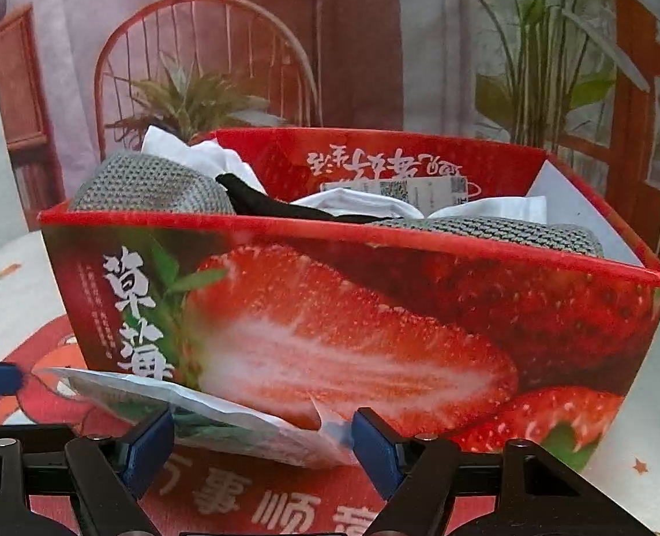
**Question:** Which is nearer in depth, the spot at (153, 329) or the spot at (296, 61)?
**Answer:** the spot at (153, 329)

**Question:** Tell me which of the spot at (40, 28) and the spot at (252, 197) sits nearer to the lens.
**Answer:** the spot at (252, 197)

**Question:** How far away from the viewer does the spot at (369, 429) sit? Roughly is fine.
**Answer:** about 0.11 meters

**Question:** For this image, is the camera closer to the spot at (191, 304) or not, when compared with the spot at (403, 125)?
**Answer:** yes

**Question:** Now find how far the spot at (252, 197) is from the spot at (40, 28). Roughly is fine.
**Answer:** about 0.76 meters

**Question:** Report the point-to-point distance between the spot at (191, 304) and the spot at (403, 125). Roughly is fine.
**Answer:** about 0.45 meters

